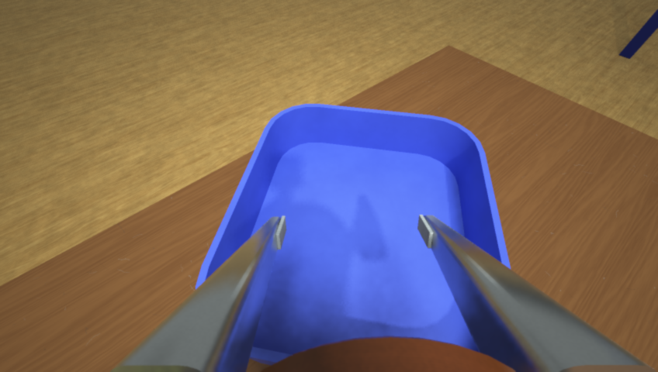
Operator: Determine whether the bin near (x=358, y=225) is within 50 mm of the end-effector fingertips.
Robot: no
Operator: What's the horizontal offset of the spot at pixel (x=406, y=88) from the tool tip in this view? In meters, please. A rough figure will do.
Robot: Probably 0.10 m to the right.
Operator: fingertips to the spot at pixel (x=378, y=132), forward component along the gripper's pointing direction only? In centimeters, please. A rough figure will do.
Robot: Still 19 cm.
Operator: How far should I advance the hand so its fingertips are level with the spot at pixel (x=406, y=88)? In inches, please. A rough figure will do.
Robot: Around 12 in forward.
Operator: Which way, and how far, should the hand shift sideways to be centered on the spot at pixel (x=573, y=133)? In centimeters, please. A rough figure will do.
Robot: Maybe 30 cm to the right.
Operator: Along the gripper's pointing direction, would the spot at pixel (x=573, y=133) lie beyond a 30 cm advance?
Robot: no
